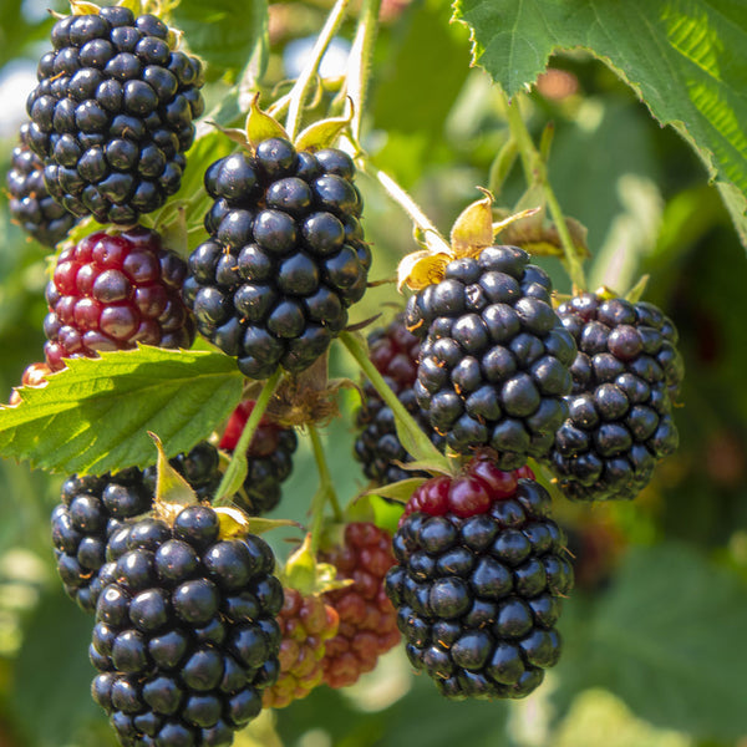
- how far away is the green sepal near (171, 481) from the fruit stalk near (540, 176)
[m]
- 0.065 m
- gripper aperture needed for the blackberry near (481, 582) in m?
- 0.020 m
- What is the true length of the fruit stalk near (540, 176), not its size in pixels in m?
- 0.028 m
